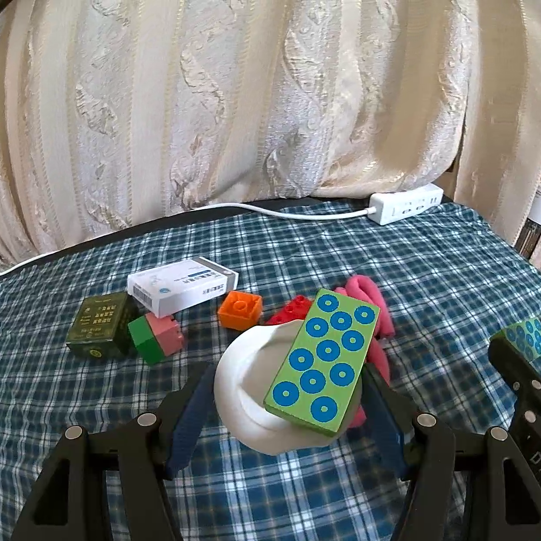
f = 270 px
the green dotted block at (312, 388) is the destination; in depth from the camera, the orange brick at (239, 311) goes closer
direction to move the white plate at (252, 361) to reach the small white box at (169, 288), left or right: left
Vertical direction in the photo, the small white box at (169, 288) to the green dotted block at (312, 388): down.
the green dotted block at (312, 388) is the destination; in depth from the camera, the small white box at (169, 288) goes closer
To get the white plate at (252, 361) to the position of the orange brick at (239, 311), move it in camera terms 1.0 inches to the left, 0.6 inches up and 4.8 inches forward.
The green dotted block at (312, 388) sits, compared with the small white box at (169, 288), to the right in the photo.
